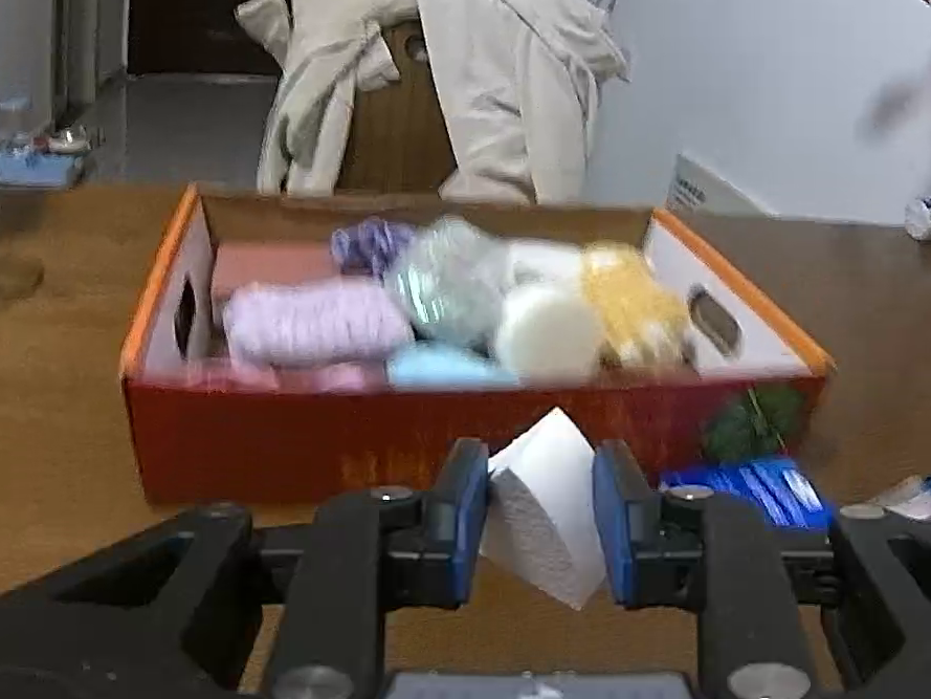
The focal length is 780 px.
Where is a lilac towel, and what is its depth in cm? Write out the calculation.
Position in the image: (346, 317)
Edges: (226, 331), (403, 316)
Span in the image = sqrt((403 - 226)^2 + (331 - 316)^2) = 178 px
Real span ≈ 9.6 cm
Depth = focal length * real span / span in the image = 780 * 9.6 / 178 = 42.1 cm
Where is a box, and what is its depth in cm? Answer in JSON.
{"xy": [206, 444], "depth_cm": 29.5}
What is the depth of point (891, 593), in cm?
7.4
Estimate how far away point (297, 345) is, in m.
0.390
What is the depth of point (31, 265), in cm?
48.1
